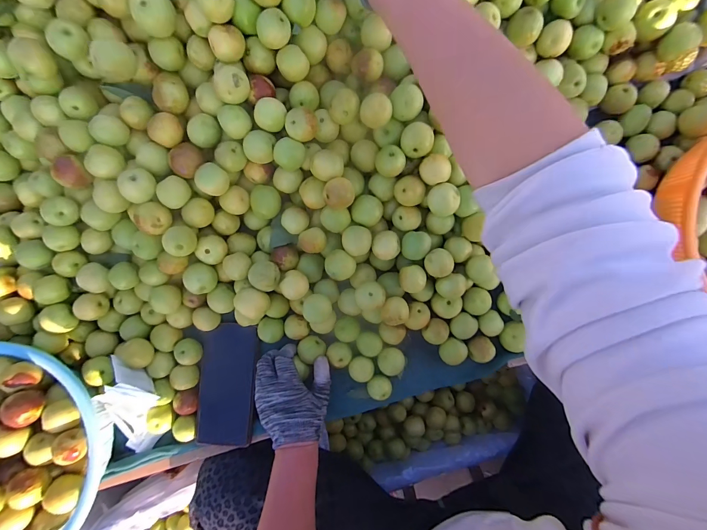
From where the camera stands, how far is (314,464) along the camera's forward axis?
0.430 meters

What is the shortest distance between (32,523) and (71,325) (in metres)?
0.226

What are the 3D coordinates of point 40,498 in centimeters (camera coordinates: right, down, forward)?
(-35.3, 26.4, 39.0)

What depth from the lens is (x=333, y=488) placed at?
1.621ft

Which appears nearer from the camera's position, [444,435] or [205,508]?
[205,508]

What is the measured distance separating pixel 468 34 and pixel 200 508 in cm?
59.6

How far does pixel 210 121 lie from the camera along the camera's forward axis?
387 millimetres

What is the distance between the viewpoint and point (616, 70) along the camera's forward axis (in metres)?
0.424

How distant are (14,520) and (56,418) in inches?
4.42

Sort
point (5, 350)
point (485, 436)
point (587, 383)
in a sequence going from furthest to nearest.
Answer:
point (485, 436), point (5, 350), point (587, 383)

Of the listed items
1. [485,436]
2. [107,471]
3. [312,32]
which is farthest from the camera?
[485,436]

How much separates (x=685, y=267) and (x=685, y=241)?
0.831 ft

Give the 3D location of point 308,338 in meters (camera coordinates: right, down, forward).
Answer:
(-0.062, 0.100, 0.463)

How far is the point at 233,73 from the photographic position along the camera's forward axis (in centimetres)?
35.1

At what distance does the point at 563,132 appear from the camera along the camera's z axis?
8.92 inches

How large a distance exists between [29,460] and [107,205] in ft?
0.997

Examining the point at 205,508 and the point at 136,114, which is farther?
the point at 205,508

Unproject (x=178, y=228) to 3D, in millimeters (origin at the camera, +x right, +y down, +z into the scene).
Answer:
(-205, -43, 399)

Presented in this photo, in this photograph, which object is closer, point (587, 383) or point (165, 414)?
point (587, 383)

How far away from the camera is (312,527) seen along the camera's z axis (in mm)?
394

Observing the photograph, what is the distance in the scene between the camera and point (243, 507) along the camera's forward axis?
0.440 meters

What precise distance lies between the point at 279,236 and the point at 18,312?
343mm

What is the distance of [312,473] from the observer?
1.394ft
